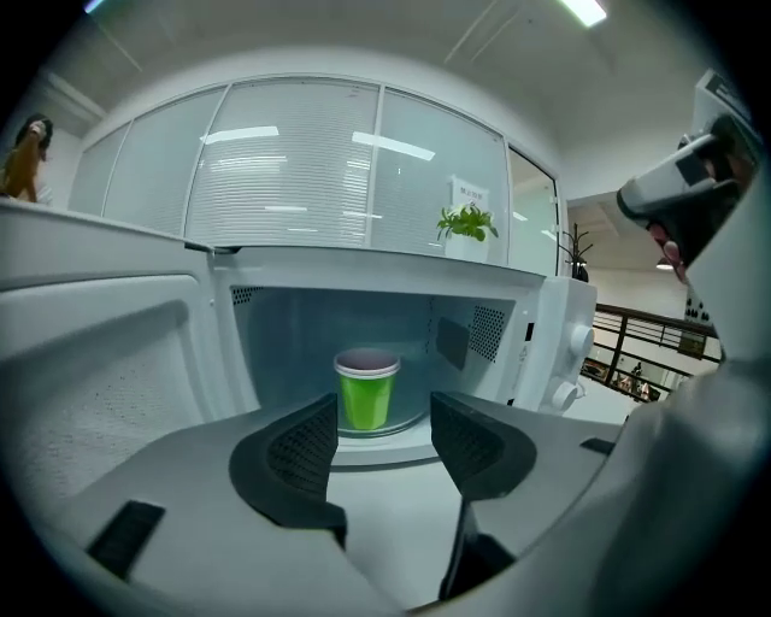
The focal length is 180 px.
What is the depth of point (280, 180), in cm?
82.0
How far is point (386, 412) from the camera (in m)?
0.21
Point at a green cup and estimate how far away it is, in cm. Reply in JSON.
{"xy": [365, 389], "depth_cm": 19.5}
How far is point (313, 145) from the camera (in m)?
0.82
